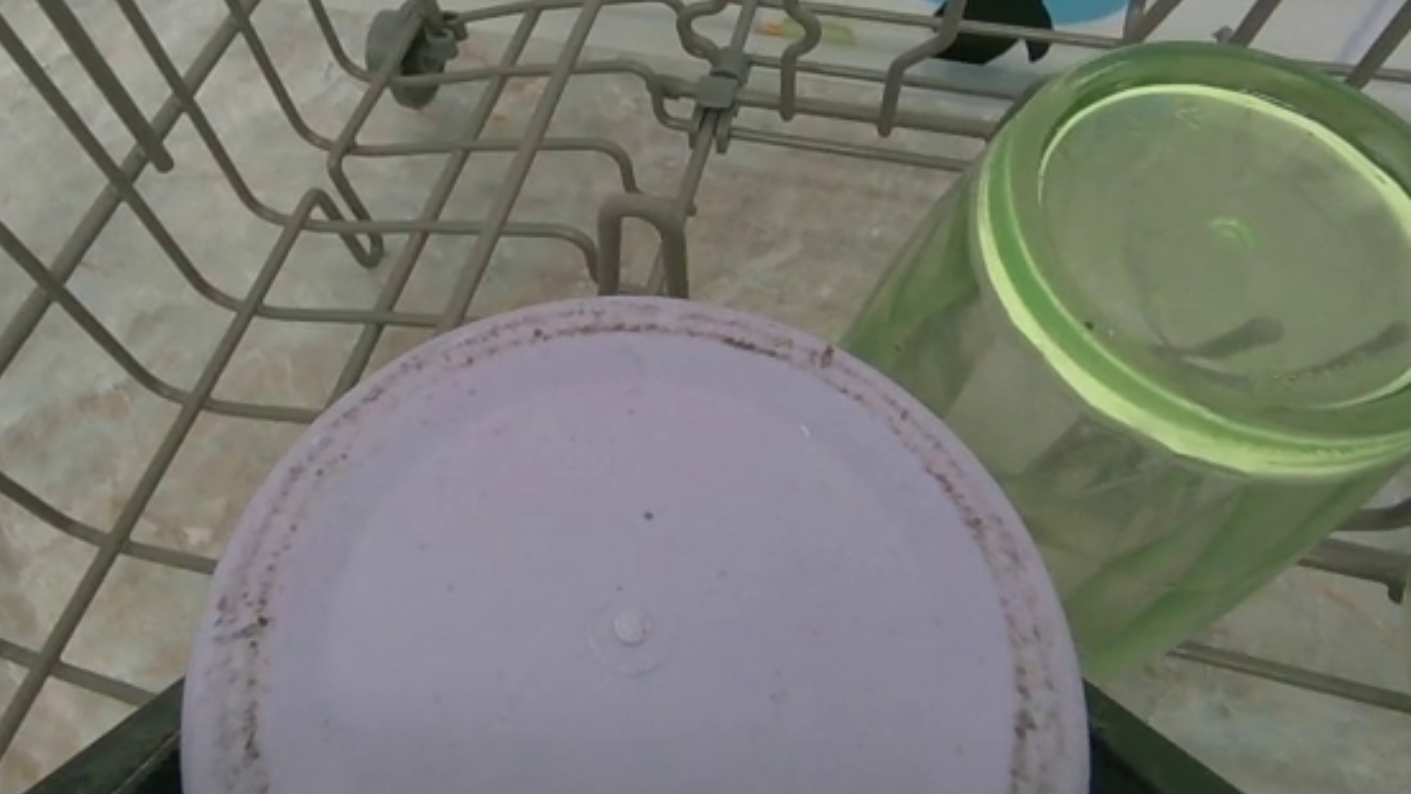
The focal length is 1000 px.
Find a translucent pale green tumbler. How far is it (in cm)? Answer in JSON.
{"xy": [1152, 307], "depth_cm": 12.3}
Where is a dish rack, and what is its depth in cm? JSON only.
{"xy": [733, 90], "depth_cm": 28.3}
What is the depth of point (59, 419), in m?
0.30
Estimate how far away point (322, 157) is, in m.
0.35
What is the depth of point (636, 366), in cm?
8.0
